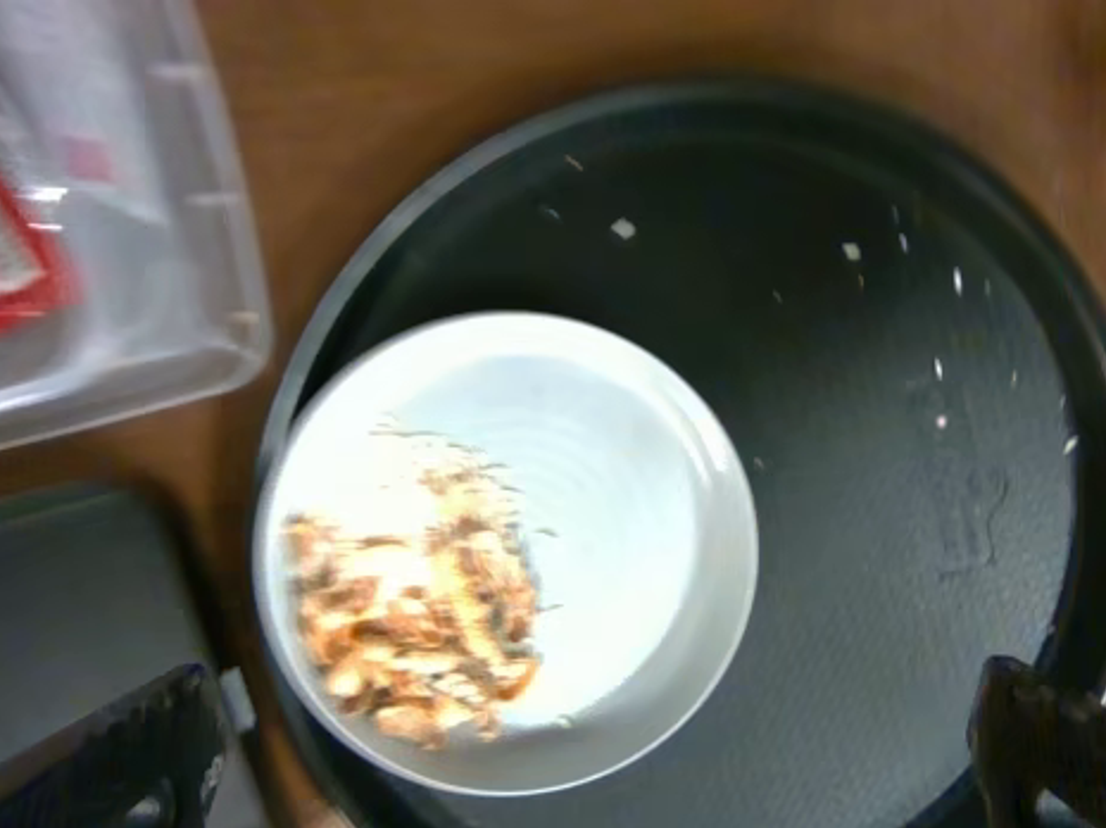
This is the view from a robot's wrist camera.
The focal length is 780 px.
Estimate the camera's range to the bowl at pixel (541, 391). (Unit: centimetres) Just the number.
30.5
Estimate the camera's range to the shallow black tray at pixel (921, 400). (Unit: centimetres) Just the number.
32.6
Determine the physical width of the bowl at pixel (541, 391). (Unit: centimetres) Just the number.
19.0
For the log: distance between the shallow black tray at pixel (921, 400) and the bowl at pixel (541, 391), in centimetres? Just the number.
16.0
